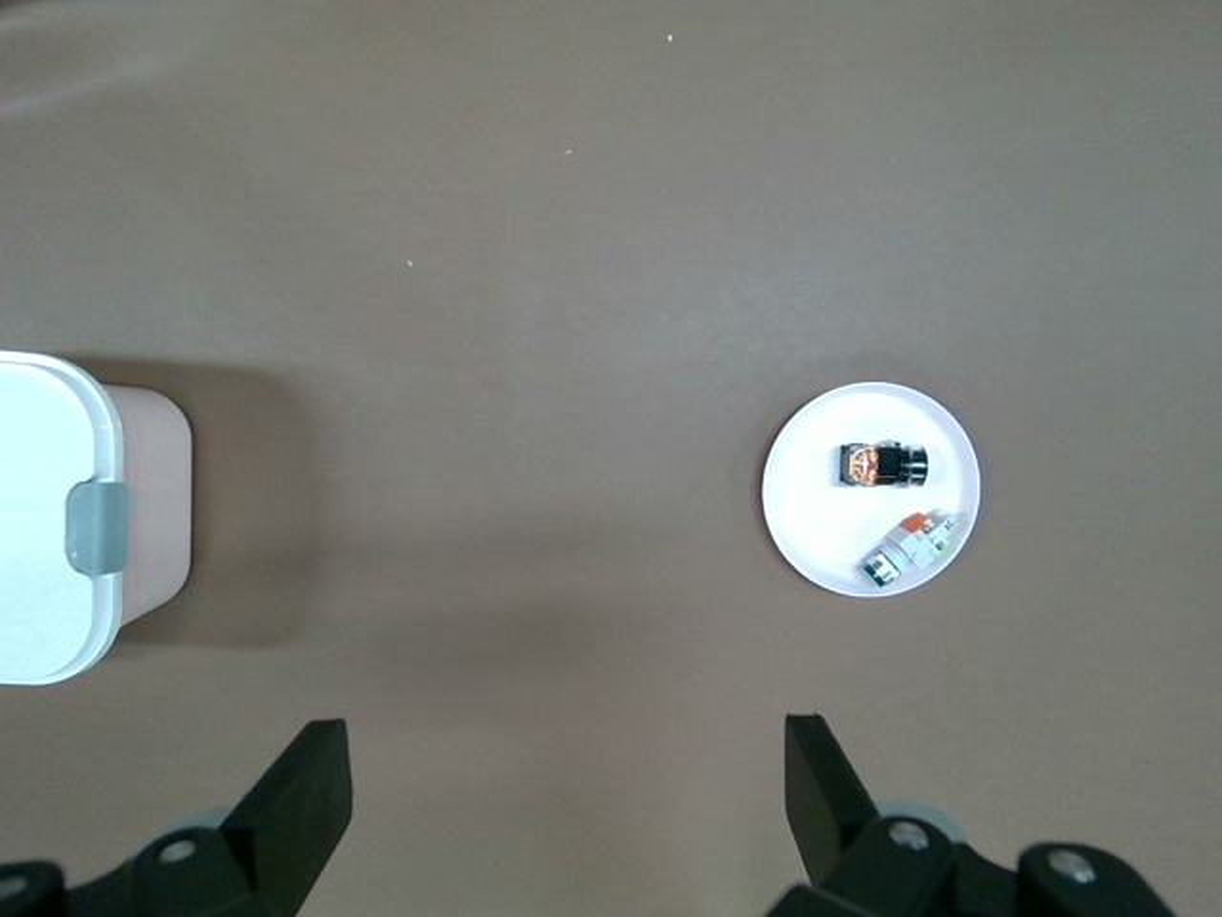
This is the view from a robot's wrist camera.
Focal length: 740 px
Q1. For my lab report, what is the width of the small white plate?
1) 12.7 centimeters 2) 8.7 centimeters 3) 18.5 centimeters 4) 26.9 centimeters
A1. 3)

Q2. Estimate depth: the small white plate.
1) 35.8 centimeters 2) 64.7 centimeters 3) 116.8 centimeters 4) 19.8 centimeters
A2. 2)

